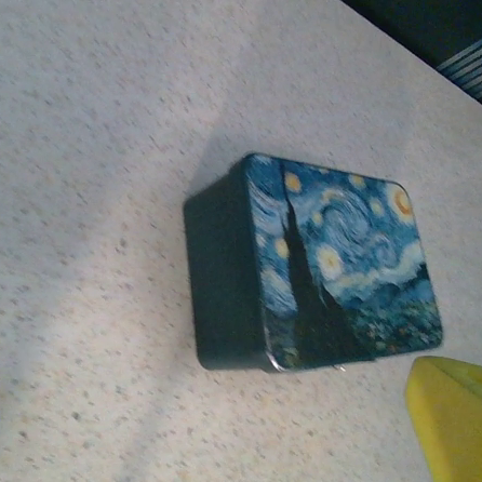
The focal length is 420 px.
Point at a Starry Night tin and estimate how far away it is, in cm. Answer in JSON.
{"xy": [307, 266], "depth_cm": 25.2}
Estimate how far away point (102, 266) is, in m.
0.26
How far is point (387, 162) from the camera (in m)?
0.49
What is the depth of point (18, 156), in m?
0.26
